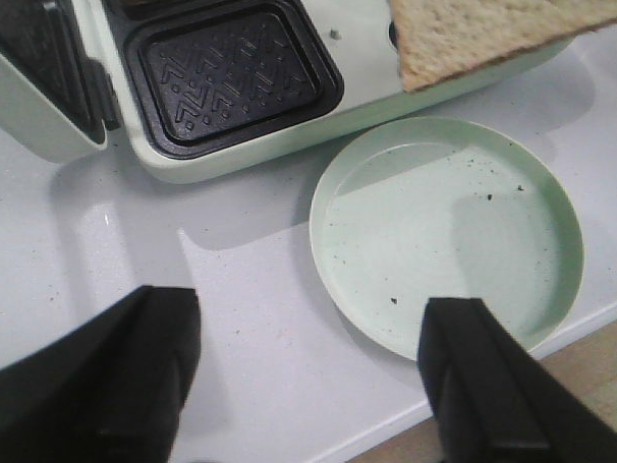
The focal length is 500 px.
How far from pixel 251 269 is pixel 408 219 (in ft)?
0.39

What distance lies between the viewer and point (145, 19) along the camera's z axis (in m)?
0.37

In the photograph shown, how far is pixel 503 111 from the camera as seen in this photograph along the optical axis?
1.355 feet

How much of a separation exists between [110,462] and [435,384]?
0.203 feet

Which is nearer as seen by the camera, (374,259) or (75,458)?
(75,458)

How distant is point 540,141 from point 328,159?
171mm

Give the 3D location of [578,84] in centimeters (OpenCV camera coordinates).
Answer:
(23.0, -12.5, 42.5)

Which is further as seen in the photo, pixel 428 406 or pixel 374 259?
pixel 374 259

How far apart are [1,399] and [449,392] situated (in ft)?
0.24

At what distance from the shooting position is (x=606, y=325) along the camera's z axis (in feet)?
1.12

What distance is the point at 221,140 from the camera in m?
0.33

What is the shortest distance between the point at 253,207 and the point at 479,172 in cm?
17.6

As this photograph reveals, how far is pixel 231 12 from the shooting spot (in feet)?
1.24

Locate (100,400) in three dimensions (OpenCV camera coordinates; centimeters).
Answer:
(-3.3, 2.7, 8.3)

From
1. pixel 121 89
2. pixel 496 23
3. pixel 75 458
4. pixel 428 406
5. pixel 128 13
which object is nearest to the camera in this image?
pixel 75 458

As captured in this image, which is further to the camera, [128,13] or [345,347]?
[128,13]

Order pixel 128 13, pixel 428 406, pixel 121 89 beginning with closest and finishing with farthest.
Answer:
pixel 428 406
pixel 121 89
pixel 128 13

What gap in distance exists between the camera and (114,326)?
94 mm

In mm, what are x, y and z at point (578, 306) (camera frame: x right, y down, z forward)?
(185, 51, 345)

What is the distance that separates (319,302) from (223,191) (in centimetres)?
11.2

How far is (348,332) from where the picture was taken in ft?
1.11

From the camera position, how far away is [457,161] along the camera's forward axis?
15.37 inches

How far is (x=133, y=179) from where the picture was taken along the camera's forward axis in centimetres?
38.4
